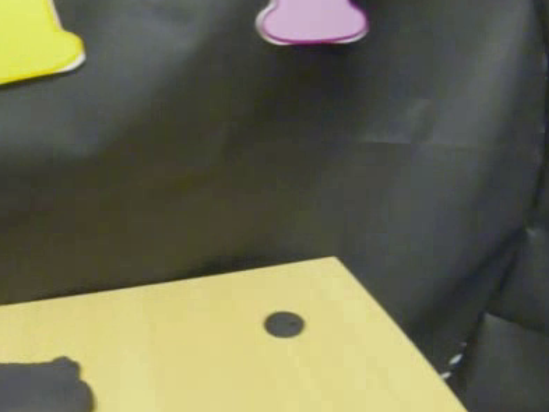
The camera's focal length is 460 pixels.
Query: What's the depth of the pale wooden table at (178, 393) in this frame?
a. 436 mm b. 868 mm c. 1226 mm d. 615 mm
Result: a
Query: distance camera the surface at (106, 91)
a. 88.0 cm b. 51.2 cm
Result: b
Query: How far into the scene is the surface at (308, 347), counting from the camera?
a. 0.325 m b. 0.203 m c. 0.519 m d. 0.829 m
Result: c
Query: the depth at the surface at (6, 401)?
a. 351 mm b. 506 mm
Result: a
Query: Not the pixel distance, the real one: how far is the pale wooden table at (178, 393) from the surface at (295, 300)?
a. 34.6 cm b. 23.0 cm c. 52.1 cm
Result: b
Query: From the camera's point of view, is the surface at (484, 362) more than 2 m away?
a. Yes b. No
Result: b
